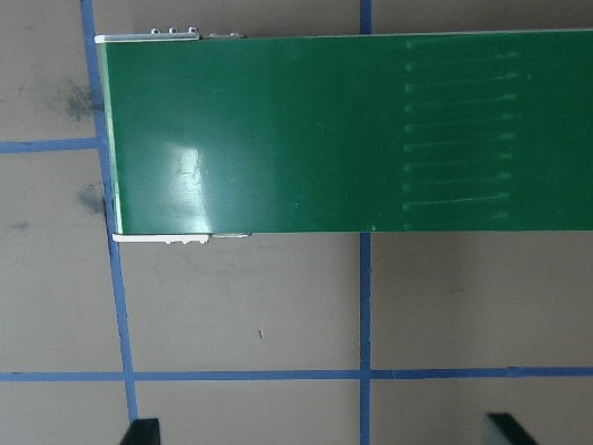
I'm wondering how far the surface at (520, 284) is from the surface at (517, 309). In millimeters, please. Taking depth into account, the surface at (517, 309) and the surface at (520, 284) are 25 mm apart.
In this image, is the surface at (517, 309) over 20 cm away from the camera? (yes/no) yes
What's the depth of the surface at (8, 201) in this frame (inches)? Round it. The surface at (8, 201) sits 20 in from the camera.
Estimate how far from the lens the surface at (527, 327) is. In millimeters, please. From the viewpoint of this photo, the surface at (527, 327) is 509 mm away.
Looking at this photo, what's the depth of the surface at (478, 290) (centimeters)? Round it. The surface at (478, 290) lies at roughly 50 cm from the camera.
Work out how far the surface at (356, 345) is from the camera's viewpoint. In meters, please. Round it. The distance between the lens and the surface at (356, 345) is 0.52 m.
